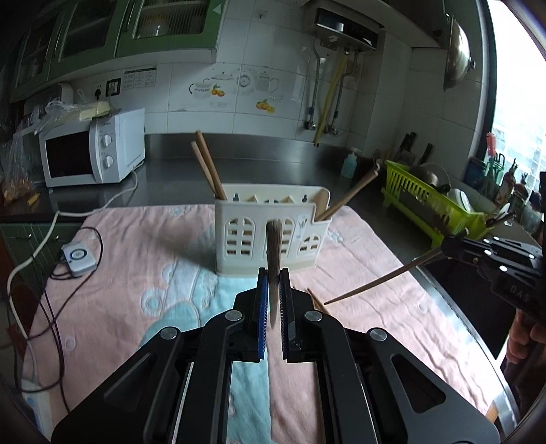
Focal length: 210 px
Operator: Using depth, how far is the spot at pixel x=288, y=400 from the spot at pixel x=380, y=116?
(1) 120.3 cm (2) 280.1 cm (3) 78.9 cm (4) 183.6 cm
Robot: 1
Operator: Using depth, how far is the spot at pixel x=121, y=297 from the spot at pixel x=381, y=223?
(1) 73.5 cm (2) 34.9 cm (3) 16.5 cm (4) 155.0 cm
Robot: 1
Operator: Using depth, how far is the spot at pixel x=188, y=181 from the spot at pixel x=351, y=385?
(1) 24.2 cm (2) 42.5 cm (3) 131.0 cm (4) 74.7 cm
Robot: 4
Operator: Where along the depth axis is the spot at pixel x=121, y=297, counting from the camera?
(1) 25.3 cm (2) 46.5 cm
Robot: 1
Operator: Depth to the spot at pixel x=380, y=116, please.
(1) 92.7 cm (2) 200.7 cm (3) 136.4 cm (4) 63.0 cm
Robot: 1
Operator: the spot at pixel x=288, y=400 or the spot at pixel x=381, y=223 nearer to camera
(1) the spot at pixel x=381, y=223 (2) the spot at pixel x=288, y=400
Robot: 2
Operator: At what distance from the camera does the spot at pixel x=188, y=181 appear?
(1) 68.8 cm (2) 131.3 cm
Robot: 1
